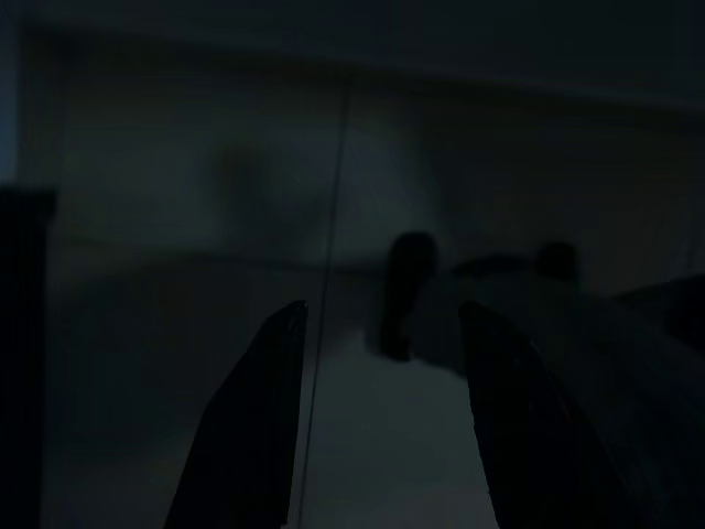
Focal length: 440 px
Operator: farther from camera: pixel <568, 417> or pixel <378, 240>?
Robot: pixel <378, 240>
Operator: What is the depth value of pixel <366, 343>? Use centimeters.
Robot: 61.9 centimetres
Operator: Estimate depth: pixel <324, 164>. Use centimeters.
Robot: 58.8 centimetres
